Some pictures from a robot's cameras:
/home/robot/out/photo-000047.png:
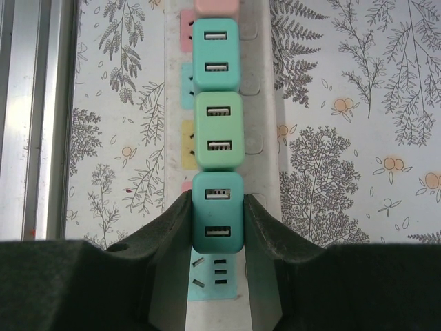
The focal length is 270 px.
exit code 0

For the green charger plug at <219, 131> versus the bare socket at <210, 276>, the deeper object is the bare socket.
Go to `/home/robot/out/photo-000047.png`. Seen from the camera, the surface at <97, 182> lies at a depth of 8.2 inches.
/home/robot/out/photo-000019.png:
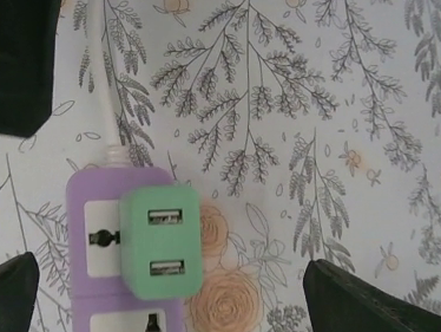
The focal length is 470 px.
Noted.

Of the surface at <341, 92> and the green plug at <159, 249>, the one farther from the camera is the surface at <341, 92>.
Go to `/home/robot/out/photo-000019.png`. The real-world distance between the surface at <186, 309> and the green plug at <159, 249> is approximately 3.5 inches.
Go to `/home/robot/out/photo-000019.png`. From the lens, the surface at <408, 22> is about 11.7 inches away.
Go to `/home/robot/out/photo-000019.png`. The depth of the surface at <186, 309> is 9.3 inches.
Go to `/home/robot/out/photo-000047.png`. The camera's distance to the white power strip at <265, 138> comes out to 7.3 inches.
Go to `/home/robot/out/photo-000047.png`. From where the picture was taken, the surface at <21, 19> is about 8.8 inches away.
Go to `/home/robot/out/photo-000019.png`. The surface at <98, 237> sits 7.8 inches from the camera.
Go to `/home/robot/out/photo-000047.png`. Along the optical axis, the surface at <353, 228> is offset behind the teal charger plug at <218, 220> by 3.1 inches.
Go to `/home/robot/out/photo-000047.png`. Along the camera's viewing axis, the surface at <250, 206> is 4.7 inches out.
